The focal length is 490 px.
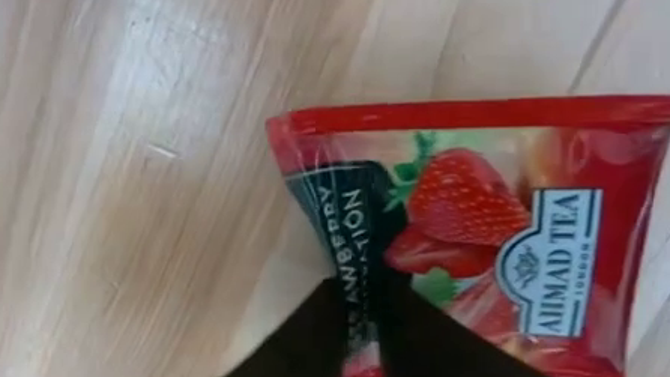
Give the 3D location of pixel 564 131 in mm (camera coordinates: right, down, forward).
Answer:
(37, -9, 81)

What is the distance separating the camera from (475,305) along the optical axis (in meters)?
0.09

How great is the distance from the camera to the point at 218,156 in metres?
0.09

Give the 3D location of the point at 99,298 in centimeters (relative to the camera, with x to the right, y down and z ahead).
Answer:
(-4.7, 2.2, 9.5)

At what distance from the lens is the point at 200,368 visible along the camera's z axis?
10.0 centimetres

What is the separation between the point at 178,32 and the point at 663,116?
83mm

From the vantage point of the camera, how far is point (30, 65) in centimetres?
8.4

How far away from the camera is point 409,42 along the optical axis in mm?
85

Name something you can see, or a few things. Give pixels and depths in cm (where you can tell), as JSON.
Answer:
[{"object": "red-orange strawberry tea sachet", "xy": [481, 244], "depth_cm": 8.7}, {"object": "dark band", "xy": [352, 281]}]

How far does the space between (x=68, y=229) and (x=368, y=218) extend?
57 mm

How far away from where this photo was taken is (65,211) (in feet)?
0.29

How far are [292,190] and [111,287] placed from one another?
0.04 meters

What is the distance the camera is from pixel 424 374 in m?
0.07

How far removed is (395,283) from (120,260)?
2.10 inches

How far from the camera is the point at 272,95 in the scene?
8.6 centimetres
